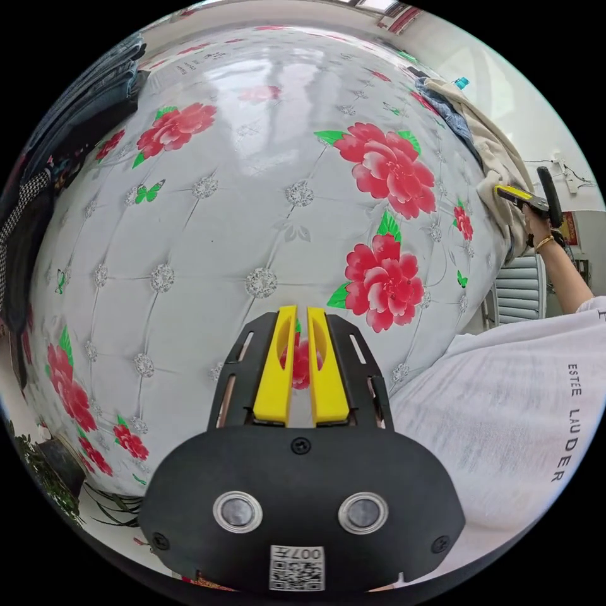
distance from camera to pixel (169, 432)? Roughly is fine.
18 cm.

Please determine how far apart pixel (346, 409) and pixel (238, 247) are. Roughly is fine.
19 cm.

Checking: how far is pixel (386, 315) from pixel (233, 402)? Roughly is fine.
22 cm.

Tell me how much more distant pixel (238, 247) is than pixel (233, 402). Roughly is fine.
12 cm.

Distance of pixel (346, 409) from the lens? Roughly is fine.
6 cm.

